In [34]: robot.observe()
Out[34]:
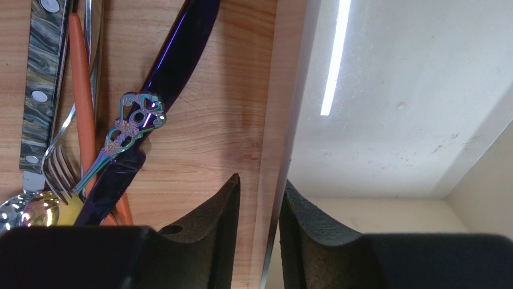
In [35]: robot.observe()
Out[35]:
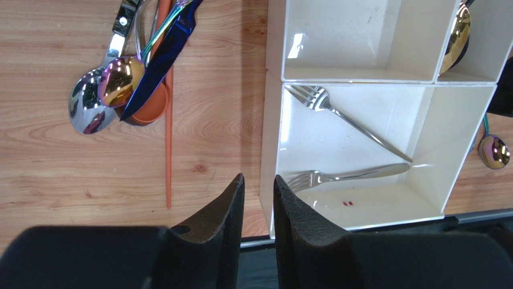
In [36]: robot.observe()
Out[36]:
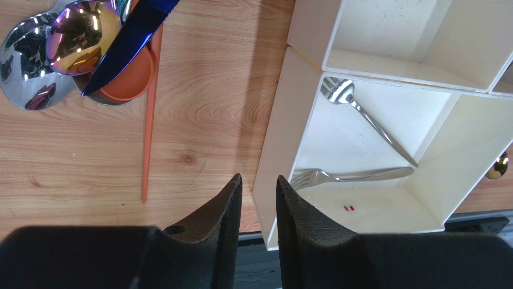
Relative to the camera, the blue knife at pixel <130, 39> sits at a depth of 17.0 centimeters.
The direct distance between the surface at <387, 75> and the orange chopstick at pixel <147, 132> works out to 19.4 centimeters.
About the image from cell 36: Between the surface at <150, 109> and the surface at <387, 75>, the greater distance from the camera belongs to the surface at <150, 109>.
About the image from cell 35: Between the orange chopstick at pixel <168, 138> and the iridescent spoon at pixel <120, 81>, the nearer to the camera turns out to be the iridescent spoon.
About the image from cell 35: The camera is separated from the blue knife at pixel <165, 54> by 24.1 centimeters.
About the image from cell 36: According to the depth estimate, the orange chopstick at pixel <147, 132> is 22.7 centimeters from the camera.
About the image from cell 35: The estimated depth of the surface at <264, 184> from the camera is 31.6 centimeters.
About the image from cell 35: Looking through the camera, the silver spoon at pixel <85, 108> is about 23.7 centimeters away.
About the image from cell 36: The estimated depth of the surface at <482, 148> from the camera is 26.8 centimeters.
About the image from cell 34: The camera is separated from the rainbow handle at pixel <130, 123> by 12.0 centimeters.
